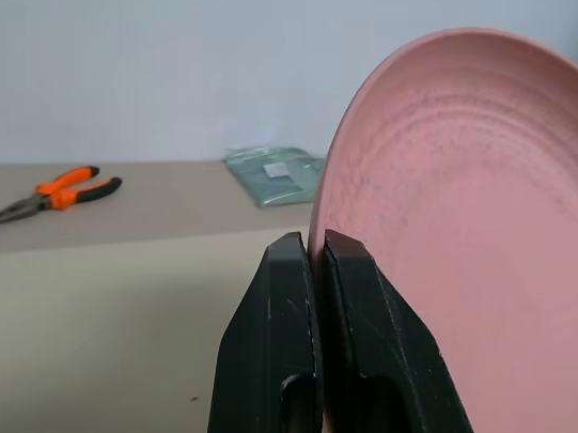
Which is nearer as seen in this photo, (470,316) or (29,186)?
(470,316)

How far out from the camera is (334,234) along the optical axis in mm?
93

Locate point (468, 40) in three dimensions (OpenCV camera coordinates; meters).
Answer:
(0.064, -0.064, 0.153)

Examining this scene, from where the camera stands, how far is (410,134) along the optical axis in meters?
0.149

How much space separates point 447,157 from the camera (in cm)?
15.8

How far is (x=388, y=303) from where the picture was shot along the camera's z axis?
0.232 feet

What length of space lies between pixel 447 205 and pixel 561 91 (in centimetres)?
7.7

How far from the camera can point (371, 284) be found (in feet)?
0.243

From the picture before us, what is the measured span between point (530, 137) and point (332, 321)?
0.490 ft

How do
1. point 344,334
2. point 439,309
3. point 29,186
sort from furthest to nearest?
point 29,186, point 439,309, point 344,334

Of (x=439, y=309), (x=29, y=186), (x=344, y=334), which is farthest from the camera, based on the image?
(x=29, y=186)

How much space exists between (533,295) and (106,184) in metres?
0.452

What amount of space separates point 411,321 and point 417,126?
3.89 inches

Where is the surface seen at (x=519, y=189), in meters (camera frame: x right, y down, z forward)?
(0.093, -0.011, 0.173)

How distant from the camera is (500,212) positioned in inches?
6.47

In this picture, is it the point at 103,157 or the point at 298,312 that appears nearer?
the point at 298,312

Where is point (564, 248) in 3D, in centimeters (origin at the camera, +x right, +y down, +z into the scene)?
(11.2, 1.3, 17.6)

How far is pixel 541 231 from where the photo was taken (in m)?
0.173

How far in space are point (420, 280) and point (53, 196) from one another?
430 millimetres

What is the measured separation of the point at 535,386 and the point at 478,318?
0.099 ft

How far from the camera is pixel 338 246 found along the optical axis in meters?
0.085

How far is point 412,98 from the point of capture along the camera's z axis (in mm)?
149

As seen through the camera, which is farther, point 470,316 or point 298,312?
point 470,316
